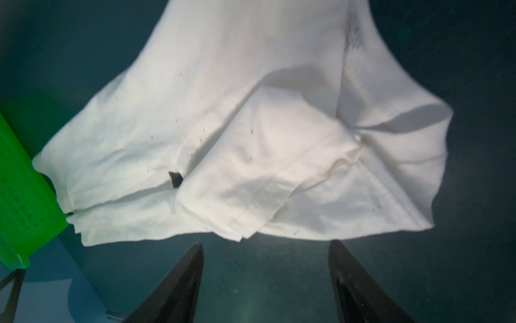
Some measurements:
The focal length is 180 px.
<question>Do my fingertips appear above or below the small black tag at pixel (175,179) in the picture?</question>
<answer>The fingertips appear below the small black tag at pixel (175,179) in the picture.</answer>
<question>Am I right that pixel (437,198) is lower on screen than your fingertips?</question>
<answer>No.</answer>
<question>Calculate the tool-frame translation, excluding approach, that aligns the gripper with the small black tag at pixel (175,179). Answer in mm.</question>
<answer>Go 108 mm to the left and 50 mm down.</answer>
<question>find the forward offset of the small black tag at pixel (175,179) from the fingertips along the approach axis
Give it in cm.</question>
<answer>About 13.9 cm, forward only.</answer>
